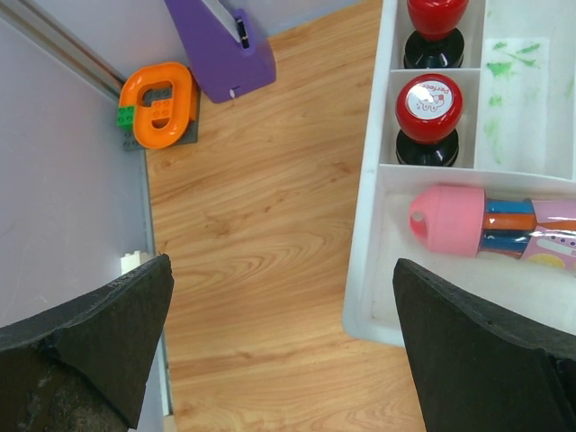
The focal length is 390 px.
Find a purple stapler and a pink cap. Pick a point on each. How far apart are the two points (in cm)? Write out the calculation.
Purple stapler: pixel (227, 47), depth ~ 49.5 cm
Pink cap: pixel (446, 211), depth ~ 22.3 cm
Gap in the image plane ~ 27.3 cm
Depth gap = 49.5 - 22.3 = 27.2 cm
Distance = sqrt(gap in the image plane**2 + depth gap**2) = sqrt(27.3**2 + 27.2**2) = 38.5 cm
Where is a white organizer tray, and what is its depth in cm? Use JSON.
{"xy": [555, 78], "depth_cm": 25.3}
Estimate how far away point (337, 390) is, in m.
0.449
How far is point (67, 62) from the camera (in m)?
0.540
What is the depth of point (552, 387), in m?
0.062
